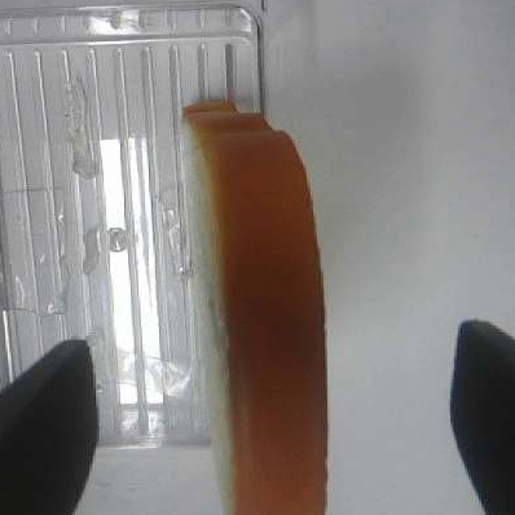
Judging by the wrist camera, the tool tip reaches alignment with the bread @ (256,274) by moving up.
